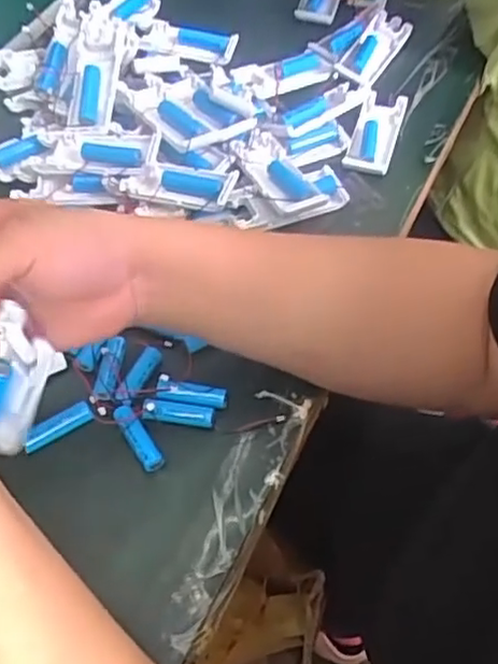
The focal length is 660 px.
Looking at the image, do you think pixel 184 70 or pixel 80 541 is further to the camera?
pixel 184 70

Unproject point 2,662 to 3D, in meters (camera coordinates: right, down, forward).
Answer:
(-0.108, 0.144, 0.275)

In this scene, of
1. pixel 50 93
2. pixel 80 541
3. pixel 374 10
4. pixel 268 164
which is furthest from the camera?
pixel 374 10

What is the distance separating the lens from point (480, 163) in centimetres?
75.6

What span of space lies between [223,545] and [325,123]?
393 millimetres

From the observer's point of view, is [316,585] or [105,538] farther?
[316,585]

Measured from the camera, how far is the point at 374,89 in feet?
2.176

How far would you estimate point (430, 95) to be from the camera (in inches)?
26.51

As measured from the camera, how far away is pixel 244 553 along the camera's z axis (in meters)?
0.409

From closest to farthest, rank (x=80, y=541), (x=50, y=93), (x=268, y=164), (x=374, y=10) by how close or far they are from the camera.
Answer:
(x=80, y=541) < (x=268, y=164) < (x=50, y=93) < (x=374, y=10)

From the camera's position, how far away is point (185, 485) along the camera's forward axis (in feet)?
1.425

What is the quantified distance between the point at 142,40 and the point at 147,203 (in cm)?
23.6

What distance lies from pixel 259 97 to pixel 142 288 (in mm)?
327

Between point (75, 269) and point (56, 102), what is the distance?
30.1cm

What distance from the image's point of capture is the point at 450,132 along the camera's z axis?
0.643 m

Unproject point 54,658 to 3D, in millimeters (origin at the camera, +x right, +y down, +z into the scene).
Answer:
(-89, 149, 287)

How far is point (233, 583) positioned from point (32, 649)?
146mm

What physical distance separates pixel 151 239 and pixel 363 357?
154mm

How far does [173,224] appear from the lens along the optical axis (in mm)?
401

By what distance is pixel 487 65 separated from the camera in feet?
2.201

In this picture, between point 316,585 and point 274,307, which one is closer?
point 274,307

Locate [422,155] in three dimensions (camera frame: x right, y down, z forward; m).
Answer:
(0.155, -0.153, 0.619)

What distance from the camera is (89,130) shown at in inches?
22.51
